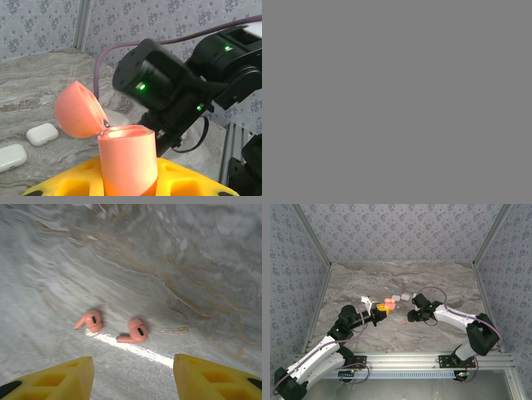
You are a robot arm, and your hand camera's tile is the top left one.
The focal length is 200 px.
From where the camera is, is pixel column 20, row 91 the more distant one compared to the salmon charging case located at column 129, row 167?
Yep
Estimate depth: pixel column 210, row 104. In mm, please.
The camera is 248 mm from pixel column 210, row 104.
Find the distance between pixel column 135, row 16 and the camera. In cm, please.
Close to 77.7 cm.
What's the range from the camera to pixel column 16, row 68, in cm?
Its depth is about 61.2 cm.
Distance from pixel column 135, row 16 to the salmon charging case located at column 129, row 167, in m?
Best guess: 0.791 m.
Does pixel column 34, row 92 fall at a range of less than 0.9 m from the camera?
Yep
